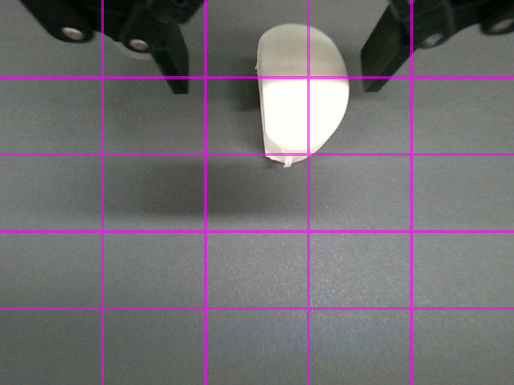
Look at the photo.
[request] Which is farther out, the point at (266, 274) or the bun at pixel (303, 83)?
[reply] the point at (266, 274)
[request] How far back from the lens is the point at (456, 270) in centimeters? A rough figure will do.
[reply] roughly 17 cm
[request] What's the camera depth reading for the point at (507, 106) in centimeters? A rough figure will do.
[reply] roughly 18 cm
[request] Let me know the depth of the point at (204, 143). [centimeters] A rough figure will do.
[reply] roughly 18 cm
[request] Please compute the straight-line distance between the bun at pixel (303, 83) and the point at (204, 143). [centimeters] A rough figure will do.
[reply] roughly 7 cm
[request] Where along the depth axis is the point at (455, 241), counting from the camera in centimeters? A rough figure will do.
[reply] roughly 17 cm
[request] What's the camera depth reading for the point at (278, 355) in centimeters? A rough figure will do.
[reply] roughly 16 cm
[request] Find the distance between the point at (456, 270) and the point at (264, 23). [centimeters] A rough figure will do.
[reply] roughly 18 cm
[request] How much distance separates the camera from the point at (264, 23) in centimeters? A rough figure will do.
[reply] roughly 19 cm
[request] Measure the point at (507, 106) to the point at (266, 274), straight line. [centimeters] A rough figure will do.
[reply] roughly 17 cm
